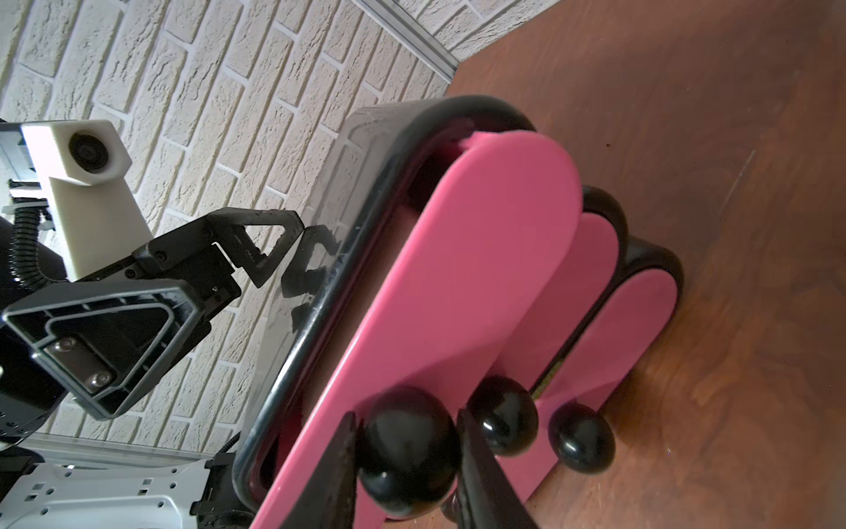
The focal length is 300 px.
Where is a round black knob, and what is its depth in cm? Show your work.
Position in the image: (580, 430)
Edges: (560, 460), (603, 418)
Size in the image = √((603 - 560)² + (460 - 418)²) = 60 px
Real size ≈ 2.9 cm
Distance = focal length · real size / size in the image = 300 · 2.9 / 60 = 14.5 cm
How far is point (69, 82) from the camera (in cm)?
45.7
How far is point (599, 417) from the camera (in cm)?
15.1
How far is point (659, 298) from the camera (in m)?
0.150
